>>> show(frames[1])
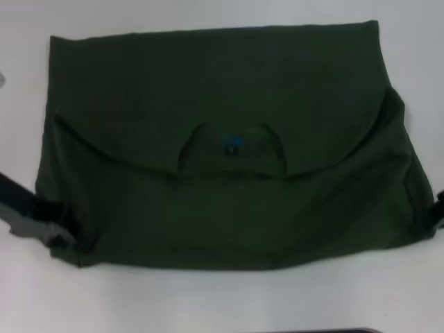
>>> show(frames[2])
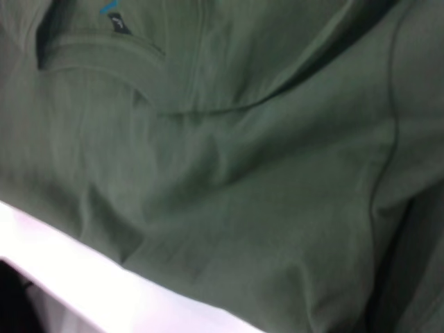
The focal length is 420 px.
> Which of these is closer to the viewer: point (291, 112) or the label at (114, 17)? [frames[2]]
point (291, 112)
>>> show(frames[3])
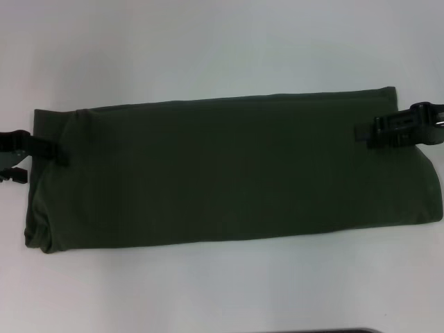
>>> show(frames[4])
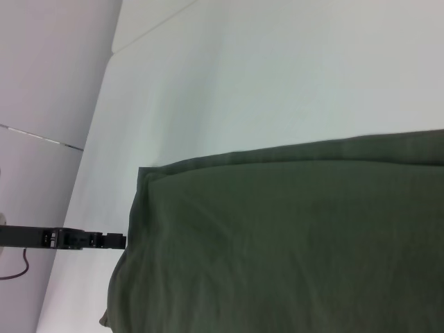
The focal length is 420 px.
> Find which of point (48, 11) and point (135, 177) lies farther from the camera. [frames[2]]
point (48, 11)
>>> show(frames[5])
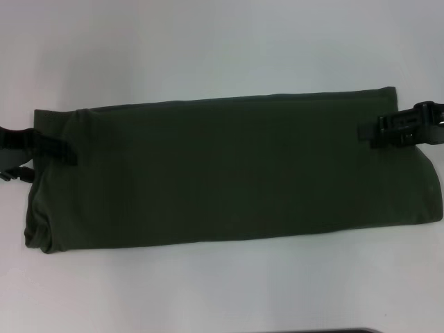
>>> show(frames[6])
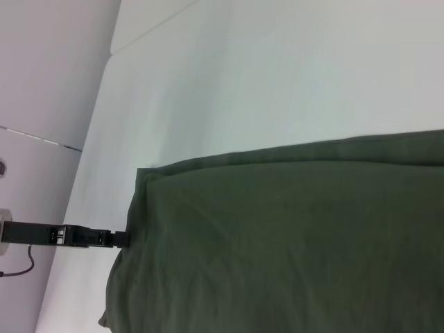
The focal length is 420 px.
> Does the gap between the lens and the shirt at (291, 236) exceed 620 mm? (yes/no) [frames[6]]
No
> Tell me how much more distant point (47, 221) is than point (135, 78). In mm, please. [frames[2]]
73
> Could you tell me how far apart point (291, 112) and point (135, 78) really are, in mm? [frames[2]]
130
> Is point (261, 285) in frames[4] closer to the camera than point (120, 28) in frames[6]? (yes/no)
Yes
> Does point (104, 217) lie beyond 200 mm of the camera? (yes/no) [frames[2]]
Yes
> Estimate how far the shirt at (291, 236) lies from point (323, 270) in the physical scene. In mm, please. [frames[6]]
45
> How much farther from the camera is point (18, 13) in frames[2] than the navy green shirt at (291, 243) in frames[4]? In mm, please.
51
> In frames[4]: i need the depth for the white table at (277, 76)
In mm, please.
404
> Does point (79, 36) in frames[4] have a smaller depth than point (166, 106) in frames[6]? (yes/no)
No
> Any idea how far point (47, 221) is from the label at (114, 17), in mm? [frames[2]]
181
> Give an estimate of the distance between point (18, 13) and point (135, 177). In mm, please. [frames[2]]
210
